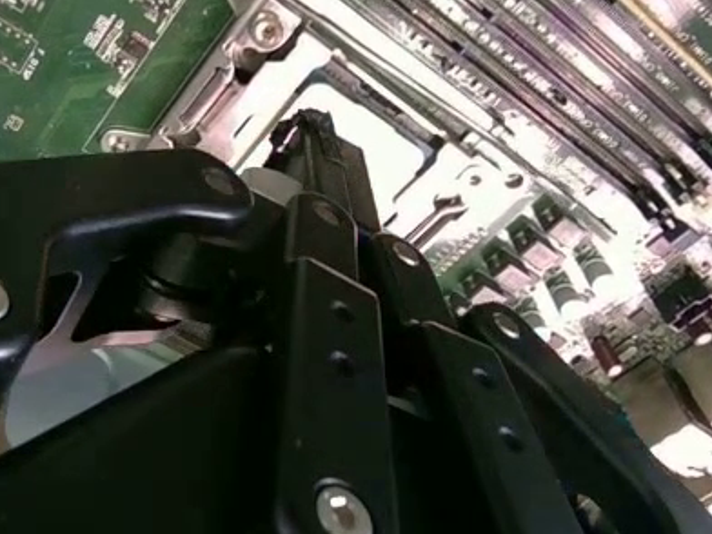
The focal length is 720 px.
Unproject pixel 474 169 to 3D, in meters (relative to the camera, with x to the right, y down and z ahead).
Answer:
(0.032, -0.026, 0.198)

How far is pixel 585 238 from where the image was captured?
0.739ft

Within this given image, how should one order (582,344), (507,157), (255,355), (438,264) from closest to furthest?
(255,355) < (507,157) < (438,264) < (582,344)

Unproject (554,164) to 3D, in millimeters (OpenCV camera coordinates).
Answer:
(55, -29, 208)

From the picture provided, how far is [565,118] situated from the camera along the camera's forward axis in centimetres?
19.4

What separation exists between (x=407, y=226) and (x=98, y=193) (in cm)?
12.4

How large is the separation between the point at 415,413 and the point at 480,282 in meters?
0.133

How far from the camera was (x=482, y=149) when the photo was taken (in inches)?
7.91

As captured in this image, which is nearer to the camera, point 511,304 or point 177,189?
point 177,189

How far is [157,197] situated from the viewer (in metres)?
0.102

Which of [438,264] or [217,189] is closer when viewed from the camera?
[217,189]

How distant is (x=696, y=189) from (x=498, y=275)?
5.7 cm

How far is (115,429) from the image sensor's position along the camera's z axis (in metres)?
0.071

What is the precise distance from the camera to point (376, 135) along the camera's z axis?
0.612 feet

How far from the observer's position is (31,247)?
81mm

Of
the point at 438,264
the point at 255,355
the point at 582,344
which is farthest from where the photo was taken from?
the point at 582,344

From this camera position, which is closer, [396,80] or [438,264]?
[396,80]

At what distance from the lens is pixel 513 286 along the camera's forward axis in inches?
8.90

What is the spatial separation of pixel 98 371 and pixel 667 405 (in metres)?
0.183

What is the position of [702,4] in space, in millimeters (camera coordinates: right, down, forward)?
(85, -65, 183)

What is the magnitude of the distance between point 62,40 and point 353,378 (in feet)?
0.429

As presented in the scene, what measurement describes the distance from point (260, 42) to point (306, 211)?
0.223ft

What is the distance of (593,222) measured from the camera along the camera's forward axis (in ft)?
0.730
